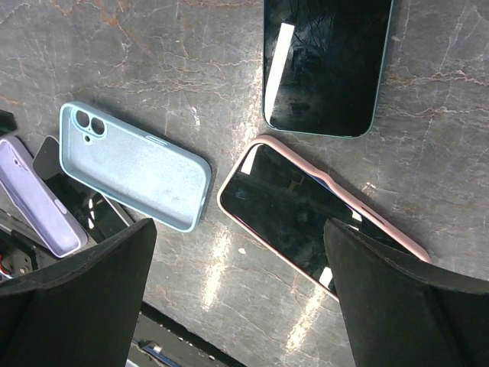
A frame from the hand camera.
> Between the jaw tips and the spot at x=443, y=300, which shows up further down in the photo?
the spot at x=443, y=300
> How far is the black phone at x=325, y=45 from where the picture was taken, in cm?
17.1 cm
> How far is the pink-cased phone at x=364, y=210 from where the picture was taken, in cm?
19.6 cm
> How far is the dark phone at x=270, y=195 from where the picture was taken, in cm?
22.0 cm
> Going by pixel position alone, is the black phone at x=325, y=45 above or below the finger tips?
above
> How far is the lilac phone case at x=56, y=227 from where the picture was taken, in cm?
37.2 cm
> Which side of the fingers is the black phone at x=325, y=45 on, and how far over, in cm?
right: 5.0 cm
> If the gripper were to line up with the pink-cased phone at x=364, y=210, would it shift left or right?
right
